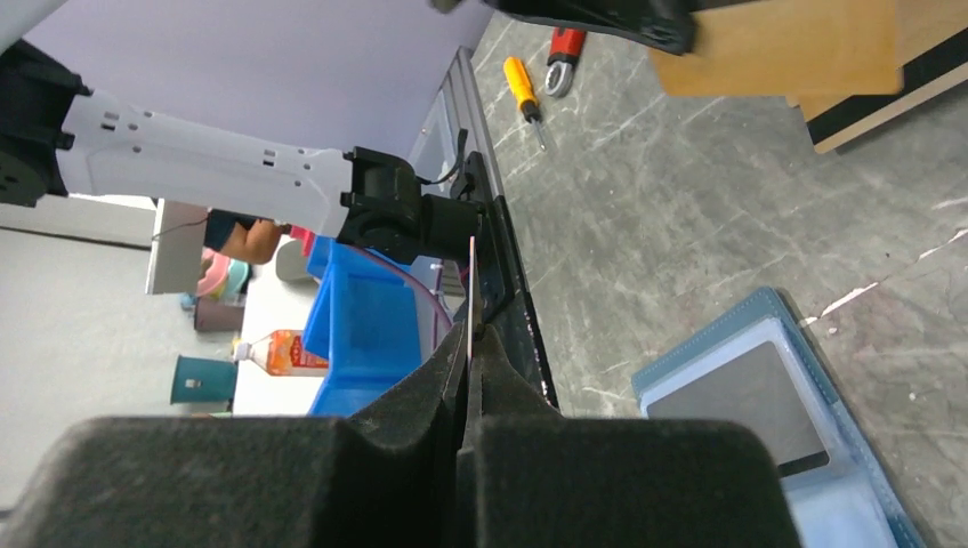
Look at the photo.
### Which way, and how far, should the hand shift sideways to be centered on the black-and-yellow screwdriver in m?
right by 0.029 metres

### How far from the camera would you say the black-and-yellow screwdriver is in m?
roughly 0.474 metres

